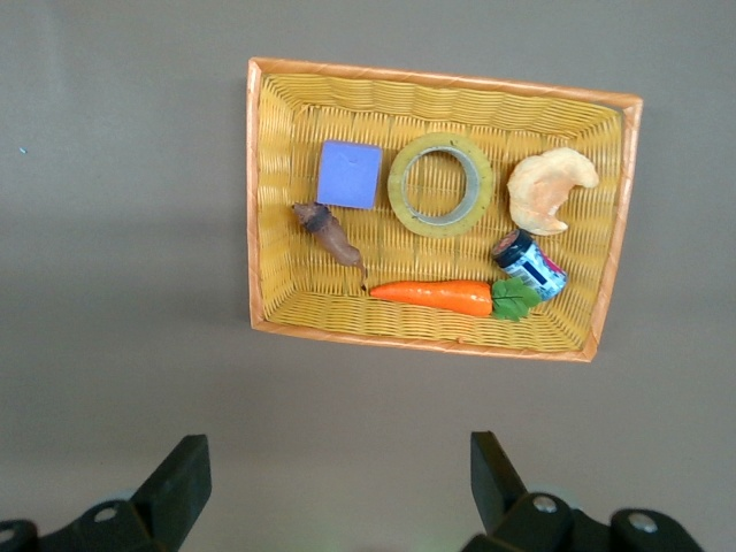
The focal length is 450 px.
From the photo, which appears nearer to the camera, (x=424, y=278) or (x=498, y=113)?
(x=498, y=113)

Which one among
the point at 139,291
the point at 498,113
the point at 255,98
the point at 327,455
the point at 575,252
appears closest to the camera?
the point at 255,98

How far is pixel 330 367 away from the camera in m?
0.571

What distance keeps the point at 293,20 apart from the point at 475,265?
1.120ft

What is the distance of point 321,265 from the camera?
1.760ft

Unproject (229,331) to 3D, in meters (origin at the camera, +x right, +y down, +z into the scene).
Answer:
(-0.179, 0.068, 0.563)

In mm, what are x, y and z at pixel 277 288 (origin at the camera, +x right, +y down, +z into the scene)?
(-107, 12, 513)

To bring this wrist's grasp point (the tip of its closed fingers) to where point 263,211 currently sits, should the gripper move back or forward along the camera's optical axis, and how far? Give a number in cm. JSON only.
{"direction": "forward", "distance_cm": 30.8}

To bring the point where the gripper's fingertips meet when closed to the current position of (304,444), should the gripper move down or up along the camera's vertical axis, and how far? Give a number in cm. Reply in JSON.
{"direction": "down", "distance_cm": 16.5}

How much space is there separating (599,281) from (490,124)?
210mm

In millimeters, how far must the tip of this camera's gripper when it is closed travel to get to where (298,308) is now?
362

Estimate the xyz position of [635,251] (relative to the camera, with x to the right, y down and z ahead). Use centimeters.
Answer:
(31.7, -3.2, 52.9)

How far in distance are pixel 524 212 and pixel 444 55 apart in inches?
7.57

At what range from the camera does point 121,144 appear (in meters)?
0.512

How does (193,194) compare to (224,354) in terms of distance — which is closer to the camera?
(193,194)

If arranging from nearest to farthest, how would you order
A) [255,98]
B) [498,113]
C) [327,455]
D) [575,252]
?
[255,98]
[498,113]
[575,252]
[327,455]

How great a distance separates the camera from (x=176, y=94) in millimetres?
498

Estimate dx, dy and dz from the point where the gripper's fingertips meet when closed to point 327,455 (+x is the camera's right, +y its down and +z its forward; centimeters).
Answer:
(-4.8, 18.2, 43.8)

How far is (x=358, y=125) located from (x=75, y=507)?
65.5 cm

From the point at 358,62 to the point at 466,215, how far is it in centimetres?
20.6

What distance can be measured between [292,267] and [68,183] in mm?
284

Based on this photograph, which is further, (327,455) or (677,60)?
(327,455)

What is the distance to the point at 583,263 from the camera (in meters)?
0.501

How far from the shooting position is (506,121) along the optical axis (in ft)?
1.579

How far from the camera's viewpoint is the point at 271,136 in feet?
1.529

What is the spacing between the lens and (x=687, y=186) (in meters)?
0.511

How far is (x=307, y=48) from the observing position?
485mm
